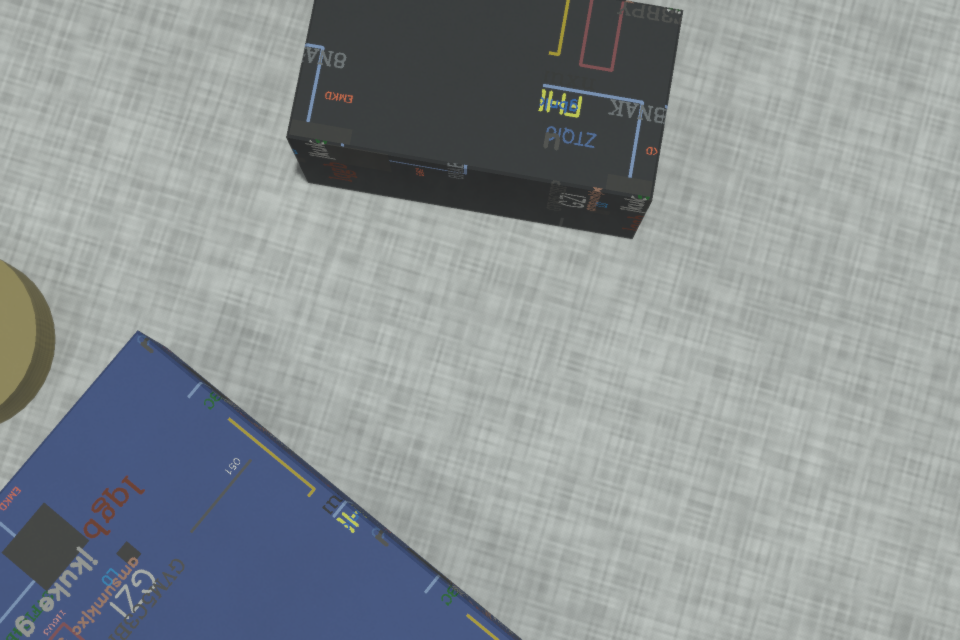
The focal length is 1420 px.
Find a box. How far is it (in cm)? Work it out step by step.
Position in the image: (490, 105)
Edges: (301, 65), (664, 125)
Apparent span = √((664 − 301)² + (125 − 65)²) = 368 px
Real span ≈ 10.1 cm
Depth = focal length × real span / apparent span = 1420 × 10.1 / 368 = 39.0 cm
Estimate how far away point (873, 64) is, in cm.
44.2
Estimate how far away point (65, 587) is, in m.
0.38
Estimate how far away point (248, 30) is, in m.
0.44
